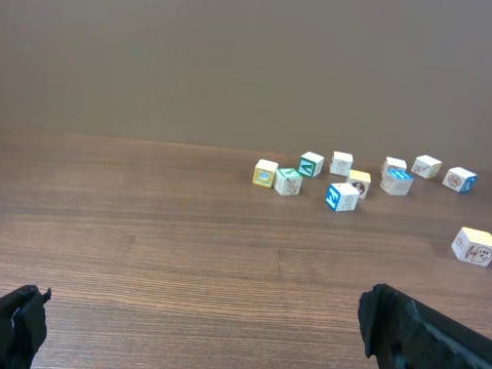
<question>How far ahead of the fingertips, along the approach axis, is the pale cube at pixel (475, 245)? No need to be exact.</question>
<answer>24 cm</answer>
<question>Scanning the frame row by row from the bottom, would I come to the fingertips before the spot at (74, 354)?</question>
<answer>no</answer>
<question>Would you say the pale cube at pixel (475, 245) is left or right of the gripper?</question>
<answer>right</answer>
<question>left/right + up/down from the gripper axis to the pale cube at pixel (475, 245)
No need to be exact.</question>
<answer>31 cm right and 16 cm down</answer>
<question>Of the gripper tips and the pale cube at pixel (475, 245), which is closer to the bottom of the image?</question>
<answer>the gripper tips</answer>
